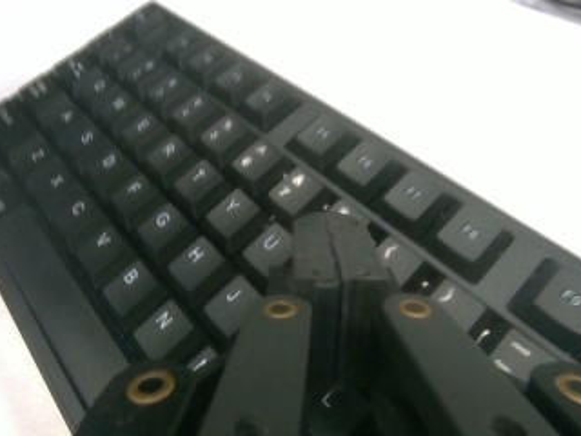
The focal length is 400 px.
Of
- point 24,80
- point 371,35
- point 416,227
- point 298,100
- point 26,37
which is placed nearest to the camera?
point 416,227

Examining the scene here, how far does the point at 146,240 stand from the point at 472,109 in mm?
136

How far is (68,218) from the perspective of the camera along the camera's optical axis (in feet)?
0.449

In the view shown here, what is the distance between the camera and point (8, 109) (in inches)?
6.83

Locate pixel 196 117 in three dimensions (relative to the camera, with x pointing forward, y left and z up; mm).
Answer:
(149, 35, 38)

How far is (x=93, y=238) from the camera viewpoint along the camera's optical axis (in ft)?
0.426

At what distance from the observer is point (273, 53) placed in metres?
0.198

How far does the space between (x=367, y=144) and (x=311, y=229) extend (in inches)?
1.96

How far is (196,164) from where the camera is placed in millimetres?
139

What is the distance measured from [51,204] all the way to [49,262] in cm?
2.3

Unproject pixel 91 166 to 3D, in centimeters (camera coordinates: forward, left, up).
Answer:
(14.6, 7.4, 1.9)

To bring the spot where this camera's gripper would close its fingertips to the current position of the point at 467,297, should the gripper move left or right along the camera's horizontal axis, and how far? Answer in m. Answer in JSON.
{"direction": "right", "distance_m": 0.037}

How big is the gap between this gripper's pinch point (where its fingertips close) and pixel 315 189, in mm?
20

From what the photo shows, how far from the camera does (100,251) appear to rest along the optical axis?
0.127 m

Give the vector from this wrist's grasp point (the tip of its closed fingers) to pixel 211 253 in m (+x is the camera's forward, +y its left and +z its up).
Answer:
(0.007, 0.033, -0.004)

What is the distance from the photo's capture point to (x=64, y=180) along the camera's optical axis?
0.480 ft

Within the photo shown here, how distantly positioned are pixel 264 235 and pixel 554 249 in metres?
0.080

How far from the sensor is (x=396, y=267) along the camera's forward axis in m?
0.107

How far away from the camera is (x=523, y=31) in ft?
0.589

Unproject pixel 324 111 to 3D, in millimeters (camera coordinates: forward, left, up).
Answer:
(142, -12, 38)

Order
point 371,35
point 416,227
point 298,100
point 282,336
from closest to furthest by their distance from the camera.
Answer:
point 282,336 → point 416,227 → point 298,100 → point 371,35

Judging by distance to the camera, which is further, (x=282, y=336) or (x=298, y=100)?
(x=298, y=100)

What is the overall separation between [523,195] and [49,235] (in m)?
0.169

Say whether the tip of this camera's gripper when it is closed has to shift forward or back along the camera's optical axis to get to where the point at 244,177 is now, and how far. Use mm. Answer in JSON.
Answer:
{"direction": "forward", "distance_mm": 19}

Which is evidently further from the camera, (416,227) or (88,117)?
(88,117)

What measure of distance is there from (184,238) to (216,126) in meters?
0.046

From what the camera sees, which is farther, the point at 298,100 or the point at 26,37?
the point at 26,37
